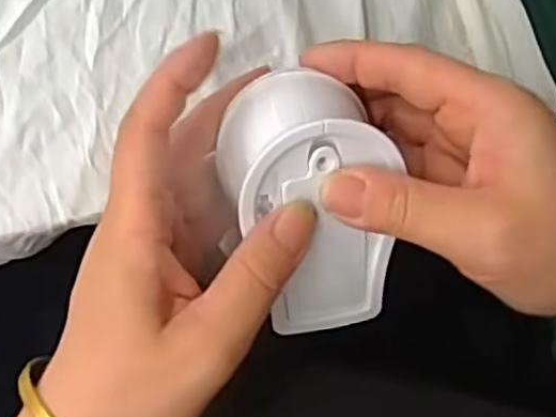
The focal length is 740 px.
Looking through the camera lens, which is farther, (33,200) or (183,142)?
(33,200)

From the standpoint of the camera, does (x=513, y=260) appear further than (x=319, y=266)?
No

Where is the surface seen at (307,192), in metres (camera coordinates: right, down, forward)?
(0.010, -0.006, 0.265)

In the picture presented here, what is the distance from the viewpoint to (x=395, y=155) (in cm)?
26.7

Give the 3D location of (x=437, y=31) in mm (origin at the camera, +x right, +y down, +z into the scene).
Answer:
(75, -83, 346)

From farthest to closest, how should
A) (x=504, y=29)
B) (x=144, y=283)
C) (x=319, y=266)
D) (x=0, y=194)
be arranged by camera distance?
(x=504, y=29), (x=0, y=194), (x=319, y=266), (x=144, y=283)

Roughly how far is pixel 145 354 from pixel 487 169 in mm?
133

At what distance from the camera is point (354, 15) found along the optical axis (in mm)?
336

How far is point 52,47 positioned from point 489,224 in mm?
197

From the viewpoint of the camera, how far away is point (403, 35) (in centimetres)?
34.1

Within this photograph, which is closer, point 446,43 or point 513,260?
point 513,260

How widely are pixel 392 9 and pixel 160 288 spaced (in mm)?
176

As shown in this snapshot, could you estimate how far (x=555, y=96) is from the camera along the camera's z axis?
0.351 metres

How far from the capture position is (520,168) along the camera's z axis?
250mm

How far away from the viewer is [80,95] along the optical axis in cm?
31.8

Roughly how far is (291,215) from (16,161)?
0.130 m

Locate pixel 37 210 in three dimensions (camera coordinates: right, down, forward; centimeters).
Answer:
(-10.5, 0.1, 31.6)

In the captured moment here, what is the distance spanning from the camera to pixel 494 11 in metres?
0.346

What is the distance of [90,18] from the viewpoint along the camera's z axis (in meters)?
0.319

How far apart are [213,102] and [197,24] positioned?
5.5 centimetres

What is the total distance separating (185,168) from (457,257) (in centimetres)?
10.7

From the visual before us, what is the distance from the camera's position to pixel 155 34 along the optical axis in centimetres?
32.5

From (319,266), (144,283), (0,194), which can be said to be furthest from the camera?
(0,194)
